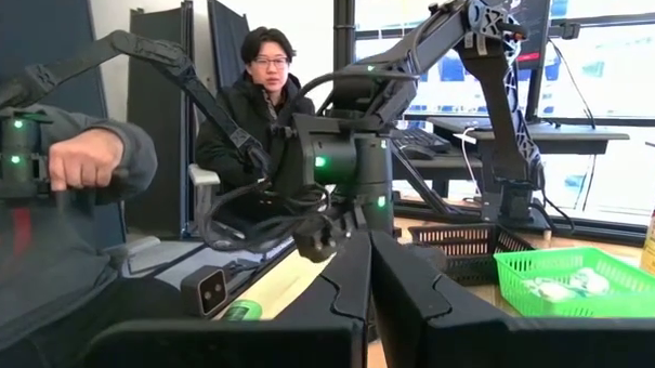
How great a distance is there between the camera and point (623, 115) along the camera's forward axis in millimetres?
2841

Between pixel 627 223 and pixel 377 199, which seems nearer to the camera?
pixel 377 199

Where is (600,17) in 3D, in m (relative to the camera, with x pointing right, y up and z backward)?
(2.251, 1.371, -2.791)

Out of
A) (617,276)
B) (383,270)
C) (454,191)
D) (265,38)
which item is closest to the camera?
(383,270)

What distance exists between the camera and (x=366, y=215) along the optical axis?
0.344 m

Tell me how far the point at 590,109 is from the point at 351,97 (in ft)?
11.365

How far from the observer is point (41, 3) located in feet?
5.967

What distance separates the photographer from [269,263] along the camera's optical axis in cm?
55.3

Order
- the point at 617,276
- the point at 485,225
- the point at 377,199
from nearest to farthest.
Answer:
the point at 377,199 < the point at 617,276 < the point at 485,225

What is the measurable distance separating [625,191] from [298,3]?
298.5 cm

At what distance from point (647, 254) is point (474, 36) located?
0.398 meters

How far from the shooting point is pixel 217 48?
260.7 centimetres

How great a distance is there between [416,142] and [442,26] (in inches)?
30.10

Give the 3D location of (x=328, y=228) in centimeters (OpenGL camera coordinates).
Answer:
(0.2, -4.2, -33.3)

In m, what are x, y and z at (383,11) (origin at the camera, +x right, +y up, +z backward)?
(0.544, 1.656, -3.343)

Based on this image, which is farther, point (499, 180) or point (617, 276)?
point (499, 180)

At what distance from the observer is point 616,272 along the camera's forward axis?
0.421m

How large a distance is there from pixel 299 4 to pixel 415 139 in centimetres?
253.3

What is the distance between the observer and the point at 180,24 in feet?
8.442

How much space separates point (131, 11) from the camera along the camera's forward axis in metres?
2.705

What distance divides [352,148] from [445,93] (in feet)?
10.650

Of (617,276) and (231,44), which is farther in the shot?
(231,44)

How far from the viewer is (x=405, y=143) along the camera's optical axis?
113.2 cm
